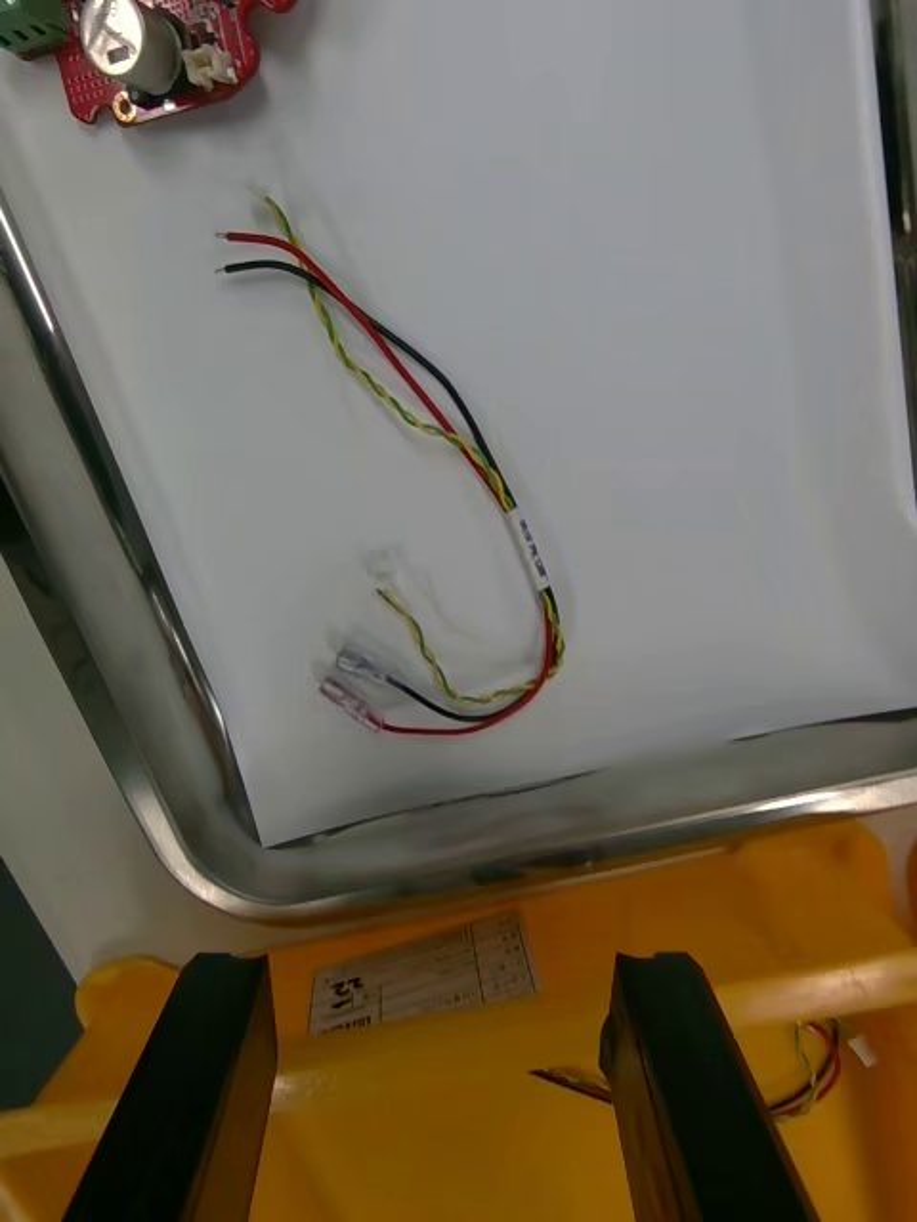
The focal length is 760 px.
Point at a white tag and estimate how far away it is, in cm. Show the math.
Location: (488, 961)
Opposite edges: (313, 1005), (526, 952)
Size in the image = sqrt((526 - 313)**2 + (1005 - 952)**2) = 219 px
Physical size ~ 7.1 cm
Depth = focal length * physical size / size in the image = 760 * 7.1 / 219 = 24.6 cm
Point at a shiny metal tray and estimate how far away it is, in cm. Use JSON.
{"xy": [71, 531], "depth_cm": 20.1}
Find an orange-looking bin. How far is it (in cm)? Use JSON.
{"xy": [354, 1131], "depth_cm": 30.4}
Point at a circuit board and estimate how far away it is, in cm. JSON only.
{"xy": [85, 90], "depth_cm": 17.8}
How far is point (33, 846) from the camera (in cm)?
27.0
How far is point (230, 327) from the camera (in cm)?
19.8
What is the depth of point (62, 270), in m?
0.20
